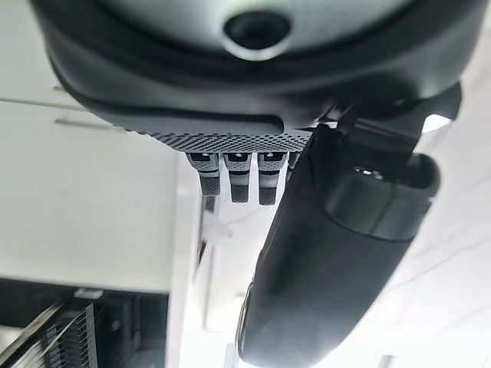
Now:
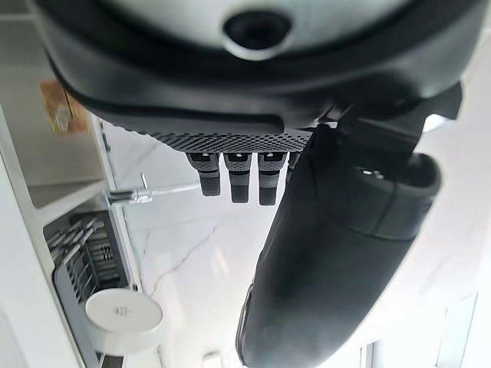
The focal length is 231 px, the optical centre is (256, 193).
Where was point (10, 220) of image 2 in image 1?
hidden
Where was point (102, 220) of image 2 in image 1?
hidden
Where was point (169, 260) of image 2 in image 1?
[235, 215]
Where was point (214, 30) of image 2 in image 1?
on the gripper
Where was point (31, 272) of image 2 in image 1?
hidden
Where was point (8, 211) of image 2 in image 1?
hidden
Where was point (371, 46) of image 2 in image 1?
on the gripper
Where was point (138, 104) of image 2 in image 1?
on the gripper
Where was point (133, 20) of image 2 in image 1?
on the gripper
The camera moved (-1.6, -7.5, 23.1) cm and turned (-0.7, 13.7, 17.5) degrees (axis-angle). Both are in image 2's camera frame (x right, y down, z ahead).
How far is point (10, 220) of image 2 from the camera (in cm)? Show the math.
In image 1: hidden, so can't triangulate
Depth by eye: about 19.9 cm
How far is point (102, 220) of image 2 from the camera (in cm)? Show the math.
In image 1: hidden, so can't triangulate
Depth by eye: about 54.9 cm
